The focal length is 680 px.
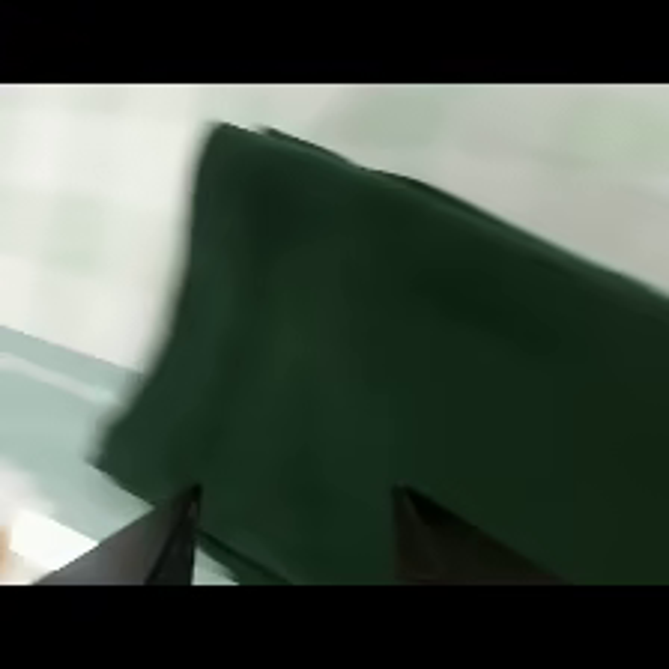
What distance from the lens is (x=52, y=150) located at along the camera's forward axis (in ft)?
1.11

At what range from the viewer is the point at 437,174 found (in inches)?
9.74

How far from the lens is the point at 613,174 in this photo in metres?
0.22

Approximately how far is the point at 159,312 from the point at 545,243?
0.17 metres

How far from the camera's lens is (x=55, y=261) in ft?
1.14

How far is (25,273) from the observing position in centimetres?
35.9

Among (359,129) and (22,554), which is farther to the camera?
(22,554)

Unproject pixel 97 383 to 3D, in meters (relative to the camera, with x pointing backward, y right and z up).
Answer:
(-0.342, -0.097, -0.006)

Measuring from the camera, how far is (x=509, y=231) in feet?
0.78

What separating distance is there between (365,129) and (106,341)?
0.16 metres

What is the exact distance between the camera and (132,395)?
1.085 ft

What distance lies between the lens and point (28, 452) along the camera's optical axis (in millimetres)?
372

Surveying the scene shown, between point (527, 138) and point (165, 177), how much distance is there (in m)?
0.15

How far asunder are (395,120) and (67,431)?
22.4 centimetres

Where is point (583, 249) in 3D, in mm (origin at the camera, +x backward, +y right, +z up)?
(-228, 98, 41)

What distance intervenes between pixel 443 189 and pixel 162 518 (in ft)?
0.51

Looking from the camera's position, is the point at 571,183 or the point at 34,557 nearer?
the point at 571,183

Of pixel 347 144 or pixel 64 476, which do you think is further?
pixel 64 476

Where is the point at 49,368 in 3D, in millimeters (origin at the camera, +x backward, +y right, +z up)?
(-358, -126, 1)

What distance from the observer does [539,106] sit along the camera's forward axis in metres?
0.23

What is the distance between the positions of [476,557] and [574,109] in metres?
0.16
